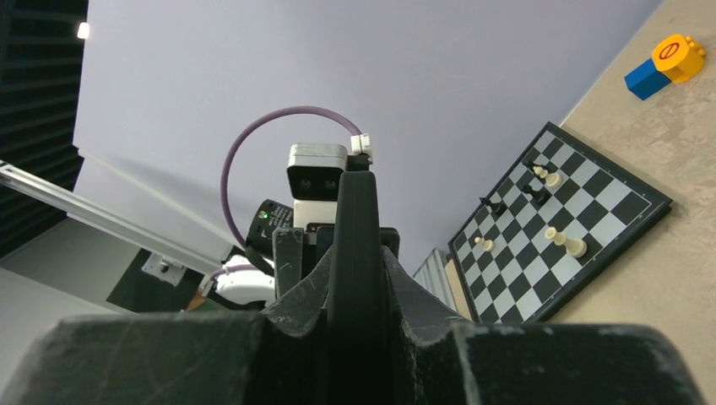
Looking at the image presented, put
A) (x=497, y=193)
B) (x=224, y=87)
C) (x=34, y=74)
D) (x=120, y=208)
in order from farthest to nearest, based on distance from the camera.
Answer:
(x=34, y=74)
(x=120, y=208)
(x=224, y=87)
(x=497, y=193)

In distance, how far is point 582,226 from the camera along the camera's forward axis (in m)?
0.490

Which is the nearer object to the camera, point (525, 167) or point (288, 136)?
point (525, 167)

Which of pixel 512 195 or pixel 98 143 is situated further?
pixel 98 143

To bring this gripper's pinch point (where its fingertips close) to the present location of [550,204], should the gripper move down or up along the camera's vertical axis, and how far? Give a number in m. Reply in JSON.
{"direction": "up", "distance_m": 0.031}

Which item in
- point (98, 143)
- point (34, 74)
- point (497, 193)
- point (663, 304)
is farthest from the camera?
point (34, 74)

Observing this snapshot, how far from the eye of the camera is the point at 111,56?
0.792m

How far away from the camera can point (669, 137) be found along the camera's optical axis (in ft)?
1.499

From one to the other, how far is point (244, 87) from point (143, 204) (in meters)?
0.495

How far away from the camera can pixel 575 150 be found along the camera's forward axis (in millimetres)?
570

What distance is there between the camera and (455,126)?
28.46 inches

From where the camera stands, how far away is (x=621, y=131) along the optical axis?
534mm

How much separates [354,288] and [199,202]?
0.966m

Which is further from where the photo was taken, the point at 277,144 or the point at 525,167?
the point at 277,144

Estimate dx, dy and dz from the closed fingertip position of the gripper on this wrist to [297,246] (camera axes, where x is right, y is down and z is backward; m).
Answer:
(-0.046, 0.002, -0.113)

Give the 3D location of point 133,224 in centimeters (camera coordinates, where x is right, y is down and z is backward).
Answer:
(-53.3, 3.8, -83.8)

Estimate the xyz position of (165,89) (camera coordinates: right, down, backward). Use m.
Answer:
(-0.443, -0.263, -0.805)

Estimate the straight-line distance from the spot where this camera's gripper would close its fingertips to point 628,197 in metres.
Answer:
0.444

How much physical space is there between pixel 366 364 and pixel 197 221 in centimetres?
101.8

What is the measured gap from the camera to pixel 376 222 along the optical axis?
107mm

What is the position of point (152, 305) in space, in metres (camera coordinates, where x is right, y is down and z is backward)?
(-0.690, 0.320, -1.180)

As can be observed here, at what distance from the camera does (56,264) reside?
304.1 centimetres

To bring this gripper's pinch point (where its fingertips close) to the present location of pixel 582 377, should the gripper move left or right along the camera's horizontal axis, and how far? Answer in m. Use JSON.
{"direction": "right", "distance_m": 0.021}

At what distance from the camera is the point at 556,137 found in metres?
0.630

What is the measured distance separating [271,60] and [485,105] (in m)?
0.426

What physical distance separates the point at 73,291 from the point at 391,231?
3595mm

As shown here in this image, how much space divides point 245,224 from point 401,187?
43.1 centimetres
